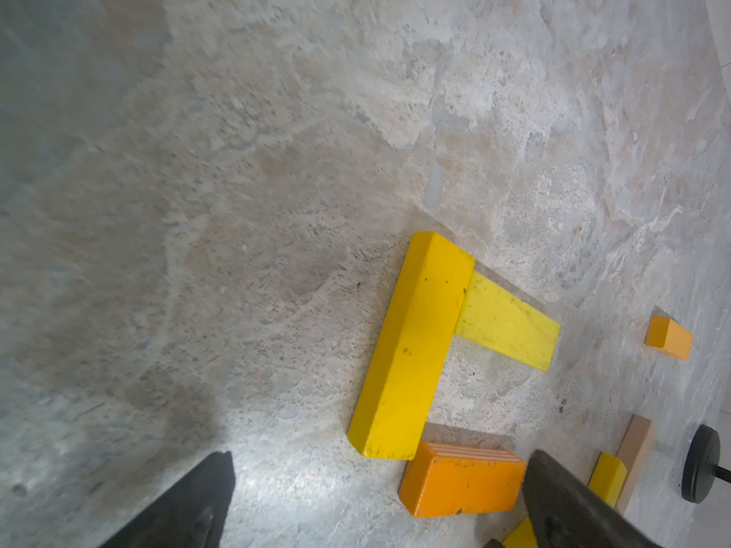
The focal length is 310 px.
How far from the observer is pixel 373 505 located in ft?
0.444

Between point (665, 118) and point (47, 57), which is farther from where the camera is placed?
point (665, 118)

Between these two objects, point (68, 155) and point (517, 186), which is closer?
point (68, 155)

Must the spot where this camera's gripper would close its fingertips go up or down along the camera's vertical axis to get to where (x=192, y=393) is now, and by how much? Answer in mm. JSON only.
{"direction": "up", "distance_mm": 20}

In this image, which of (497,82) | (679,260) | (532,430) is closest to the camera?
(497,82)

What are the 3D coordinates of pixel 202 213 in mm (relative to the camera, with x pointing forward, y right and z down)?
(94, -48, -17)

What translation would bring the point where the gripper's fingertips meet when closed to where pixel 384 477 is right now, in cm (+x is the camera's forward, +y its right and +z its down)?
(4.4, 0.5, 3.3)

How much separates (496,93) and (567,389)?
0.195m

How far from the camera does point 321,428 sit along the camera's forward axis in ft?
0.392

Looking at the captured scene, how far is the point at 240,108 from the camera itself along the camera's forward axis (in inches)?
3.82

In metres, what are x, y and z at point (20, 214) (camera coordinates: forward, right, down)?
(0.076, -0.081, -0.013)

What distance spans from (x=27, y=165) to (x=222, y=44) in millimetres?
56

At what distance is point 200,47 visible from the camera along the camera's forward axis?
91 mm

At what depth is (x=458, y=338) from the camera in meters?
0.155

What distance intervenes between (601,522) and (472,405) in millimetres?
106

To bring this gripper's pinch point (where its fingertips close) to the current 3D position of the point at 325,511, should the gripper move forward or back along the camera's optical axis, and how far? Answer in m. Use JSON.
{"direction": "forward", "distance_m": 0.030}

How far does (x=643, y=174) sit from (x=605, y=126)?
0.250ft

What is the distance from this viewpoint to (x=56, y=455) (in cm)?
8.2

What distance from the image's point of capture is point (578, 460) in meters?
0.238

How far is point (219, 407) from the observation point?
0.100m

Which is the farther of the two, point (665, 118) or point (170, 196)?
point (665, 118)

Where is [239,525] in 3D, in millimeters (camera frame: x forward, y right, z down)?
(106, -44, 83)

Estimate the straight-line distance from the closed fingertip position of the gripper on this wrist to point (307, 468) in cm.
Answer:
4.0

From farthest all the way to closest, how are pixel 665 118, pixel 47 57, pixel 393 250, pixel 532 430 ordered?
1. pixel 665 118
2. pixel 532 430
3. pixel 393 250
4. pixel 47 57

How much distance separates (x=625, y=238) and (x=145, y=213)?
0.314m

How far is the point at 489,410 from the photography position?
0.172m

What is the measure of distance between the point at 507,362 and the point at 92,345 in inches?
7.32
